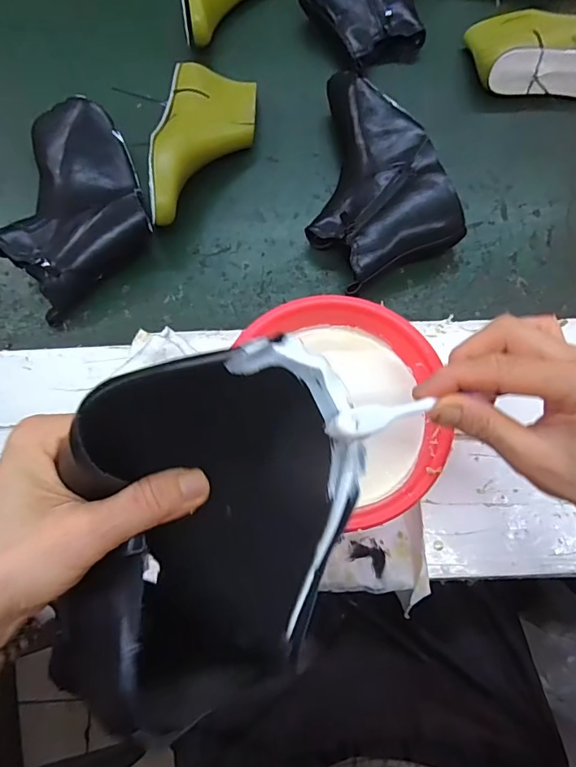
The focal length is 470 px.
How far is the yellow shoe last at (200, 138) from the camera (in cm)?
54.8
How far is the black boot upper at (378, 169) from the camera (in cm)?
53.0
